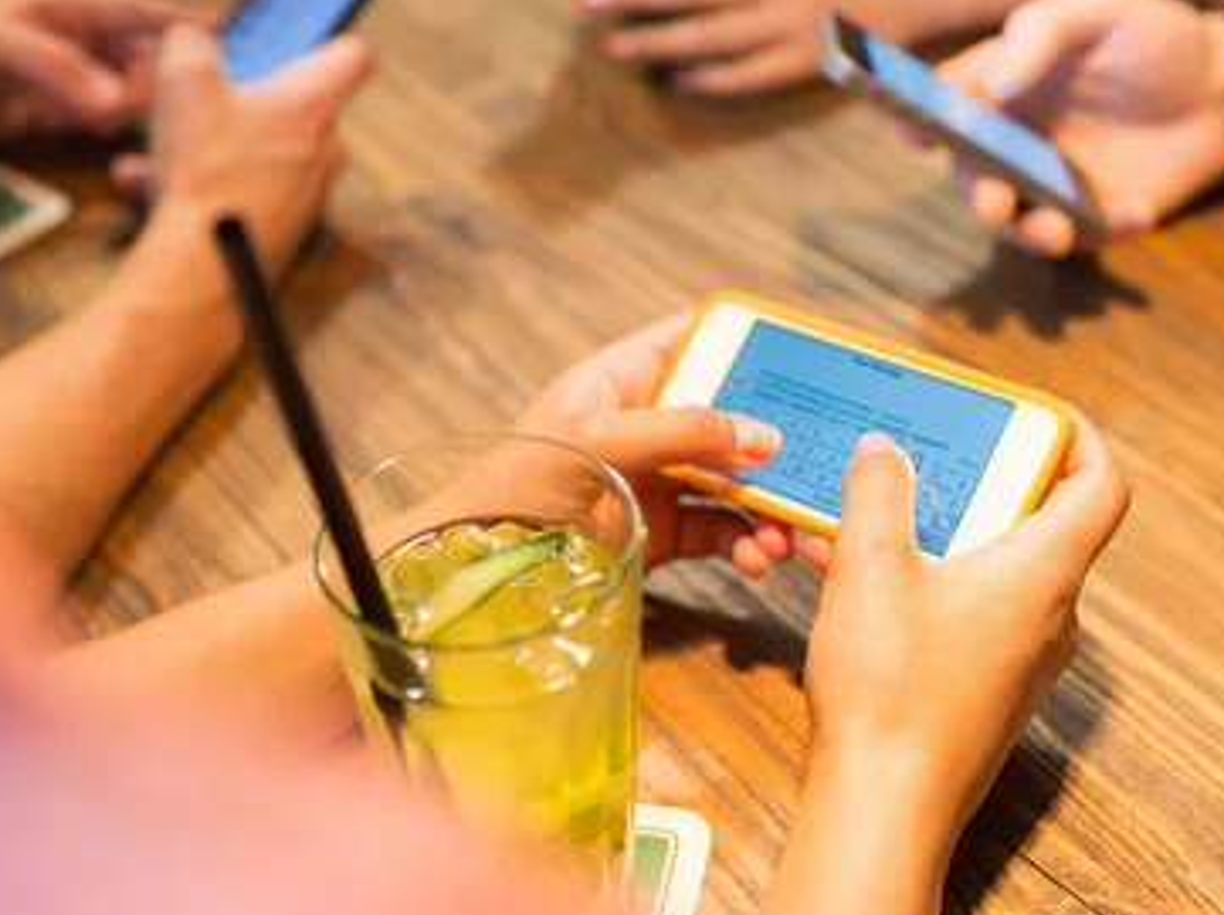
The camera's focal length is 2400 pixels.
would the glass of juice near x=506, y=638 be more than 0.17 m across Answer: No.
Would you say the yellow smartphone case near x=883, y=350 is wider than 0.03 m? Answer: Yes.
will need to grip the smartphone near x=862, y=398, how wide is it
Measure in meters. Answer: 0.060 m.
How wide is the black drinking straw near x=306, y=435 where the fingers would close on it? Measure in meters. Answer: 0.007 m.
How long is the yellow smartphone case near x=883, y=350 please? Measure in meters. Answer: 0.126 m.
